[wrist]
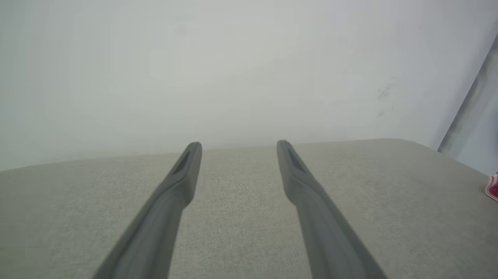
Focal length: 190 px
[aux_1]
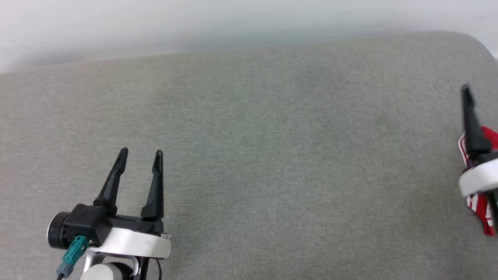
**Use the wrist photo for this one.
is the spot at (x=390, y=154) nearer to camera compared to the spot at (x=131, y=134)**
Yep.

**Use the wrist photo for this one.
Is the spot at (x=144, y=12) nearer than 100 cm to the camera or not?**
Yep.

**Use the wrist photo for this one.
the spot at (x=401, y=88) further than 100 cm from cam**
Nope.

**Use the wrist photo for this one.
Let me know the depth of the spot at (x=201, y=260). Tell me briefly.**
Maybe 20.5 cm.

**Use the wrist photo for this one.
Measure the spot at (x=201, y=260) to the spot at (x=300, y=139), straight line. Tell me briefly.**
Approximately 56.7 cm.

